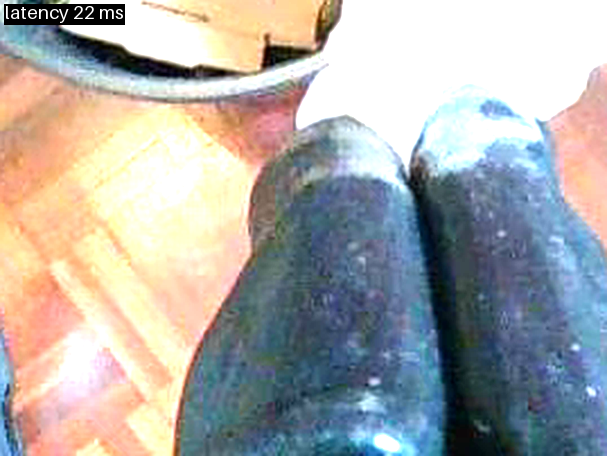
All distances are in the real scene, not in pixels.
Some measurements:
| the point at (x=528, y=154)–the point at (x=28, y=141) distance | 25.7in |
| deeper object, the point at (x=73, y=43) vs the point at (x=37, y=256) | the point at (x=37, y=256) |
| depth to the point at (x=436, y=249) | 2.6in |
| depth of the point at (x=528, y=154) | 2.9in |
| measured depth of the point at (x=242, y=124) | 26.3in |
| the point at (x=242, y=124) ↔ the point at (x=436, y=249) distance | 24.0in |
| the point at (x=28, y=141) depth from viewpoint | 26.9in |
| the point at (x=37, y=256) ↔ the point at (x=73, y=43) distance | 9.5in |
